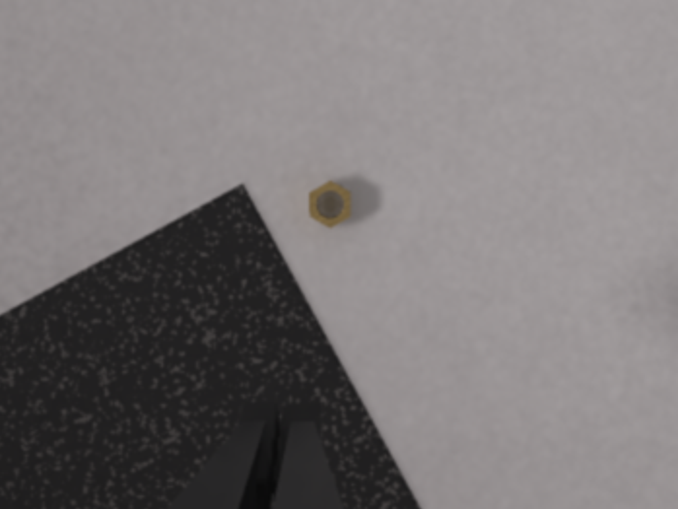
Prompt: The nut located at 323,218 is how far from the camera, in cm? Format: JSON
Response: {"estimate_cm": 19.0}

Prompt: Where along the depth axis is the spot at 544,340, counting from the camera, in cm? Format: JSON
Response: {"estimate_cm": 19.7}

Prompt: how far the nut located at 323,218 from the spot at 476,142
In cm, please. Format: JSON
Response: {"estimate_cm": 4.0}

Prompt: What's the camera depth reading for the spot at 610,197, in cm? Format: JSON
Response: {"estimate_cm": 19.4}

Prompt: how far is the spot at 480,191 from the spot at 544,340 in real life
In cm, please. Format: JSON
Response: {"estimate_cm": 3.9}

